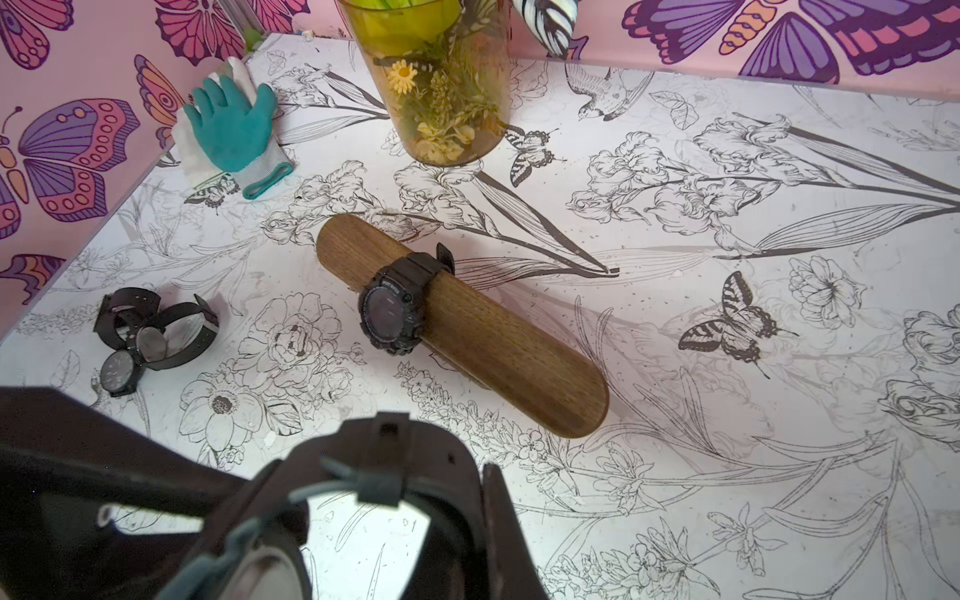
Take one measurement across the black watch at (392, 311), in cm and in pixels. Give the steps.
True size: about 7.2 cm
Opposite edges: (375, 346), (423, 252)
Size in the image = sqrt((423 - 375)^2 + (346 - 252)^2) = 106 px
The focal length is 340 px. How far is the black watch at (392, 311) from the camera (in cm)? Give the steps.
Distance from the camera = focal length * true size / size in the image = 340 * 7.2 / 106 = 23.1 cm
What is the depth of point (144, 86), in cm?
52.6
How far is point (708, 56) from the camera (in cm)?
42.2
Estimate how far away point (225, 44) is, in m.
0.613
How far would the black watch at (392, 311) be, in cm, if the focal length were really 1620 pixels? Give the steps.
Distance from the camera = focal length * true size / size in the image = 1620 * 7.2 / 106 = 110.0 cm
